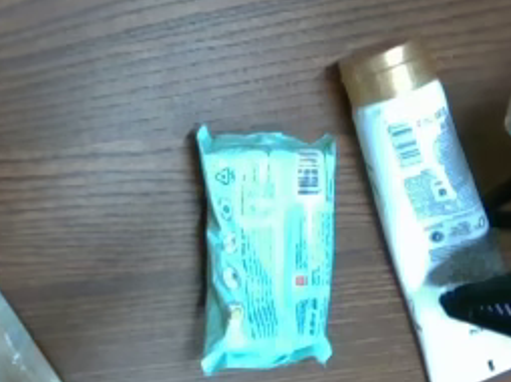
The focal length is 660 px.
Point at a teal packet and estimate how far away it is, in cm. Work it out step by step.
Location: (268, 173)
Endpoints: (265, 134), (271, 367)
Apparent span = √((271 − 265)² + (367 − 134)²) = 233 px
Physical span ≈ 12.6 cm
Distance = focal length × physical span ÷ apparent span = 660 × 12.6 ÷ 233 = 35.7 cm
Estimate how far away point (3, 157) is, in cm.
34.4
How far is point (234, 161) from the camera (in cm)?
34.4
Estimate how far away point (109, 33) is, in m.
0.354
